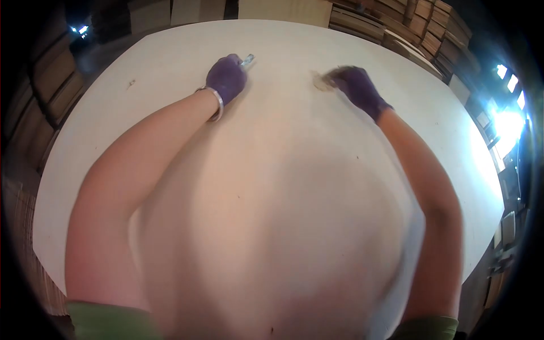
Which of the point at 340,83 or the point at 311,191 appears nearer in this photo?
the point at 311,191

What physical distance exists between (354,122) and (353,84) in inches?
3.04

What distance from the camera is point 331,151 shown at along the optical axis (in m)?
0.268

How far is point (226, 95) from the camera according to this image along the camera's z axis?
0.253 metres

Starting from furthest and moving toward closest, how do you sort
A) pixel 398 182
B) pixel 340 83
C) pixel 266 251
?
pixel 340 83, pixel 398 182, pixel 266 251

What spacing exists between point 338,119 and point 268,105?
137mm

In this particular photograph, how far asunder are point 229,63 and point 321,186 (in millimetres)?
263

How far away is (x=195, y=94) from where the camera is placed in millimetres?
210

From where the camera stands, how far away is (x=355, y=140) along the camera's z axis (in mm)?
286

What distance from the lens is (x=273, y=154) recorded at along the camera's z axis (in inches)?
10.05

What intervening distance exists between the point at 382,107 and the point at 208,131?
29.6 centimetres

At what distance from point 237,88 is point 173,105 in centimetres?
11.7

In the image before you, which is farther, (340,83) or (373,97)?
(340,83)

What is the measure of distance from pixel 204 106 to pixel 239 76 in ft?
0.320

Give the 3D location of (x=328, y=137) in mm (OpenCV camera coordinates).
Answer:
(105, -48, 283)

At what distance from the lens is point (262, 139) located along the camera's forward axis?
26.7 cm

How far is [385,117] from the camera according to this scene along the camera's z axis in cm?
23.8

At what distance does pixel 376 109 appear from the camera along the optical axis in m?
0.246

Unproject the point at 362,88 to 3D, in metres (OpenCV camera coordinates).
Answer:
(0.174, -0.139, 0.259)

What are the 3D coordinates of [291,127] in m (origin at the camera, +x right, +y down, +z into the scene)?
(0.042, -0.062, 0.286)

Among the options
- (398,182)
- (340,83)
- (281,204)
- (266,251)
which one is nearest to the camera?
(266,251)

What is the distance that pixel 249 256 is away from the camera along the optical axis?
18.7 centimetres

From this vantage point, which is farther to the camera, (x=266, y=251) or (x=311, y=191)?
(x=311, y=191)
